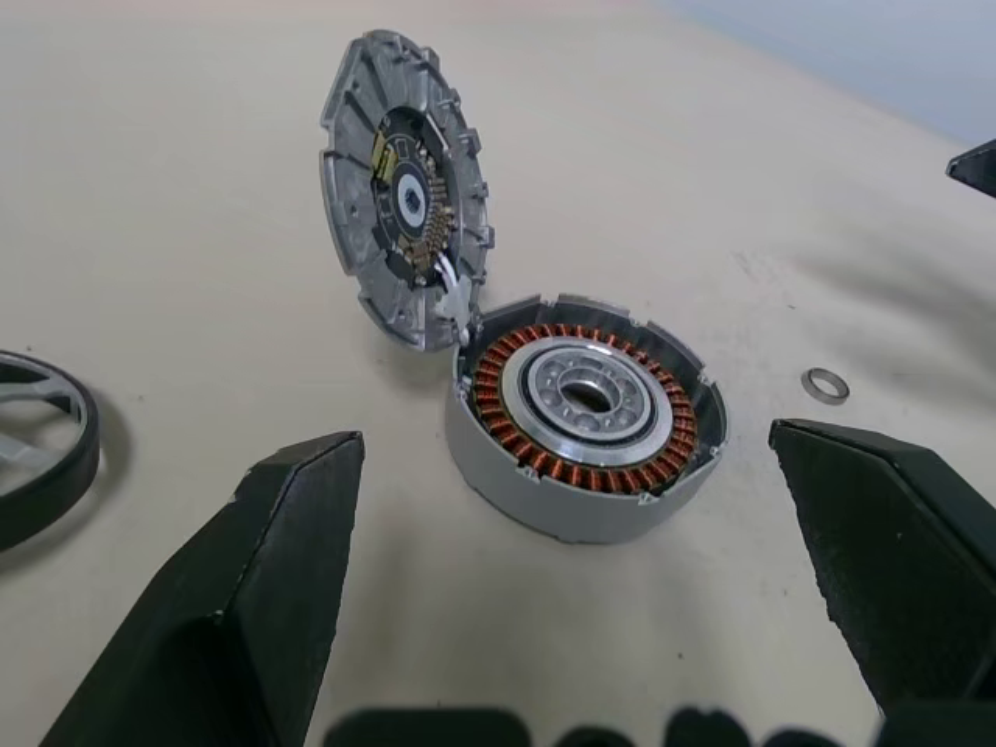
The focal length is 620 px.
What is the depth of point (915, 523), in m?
0.069
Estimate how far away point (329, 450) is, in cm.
8.8
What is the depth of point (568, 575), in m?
0.172
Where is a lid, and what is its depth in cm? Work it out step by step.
Position in the image: (402, 185)
Opposite edges: (380, 32), (429, 350)
Size in the image = √((429 - 380)² + (350 - 32)²) = 322 px
Physical size ≈ 8.4 cm
Depth = focal length × physical size / size in the image = 620 × 8.4 / 322 = 16.2 cm
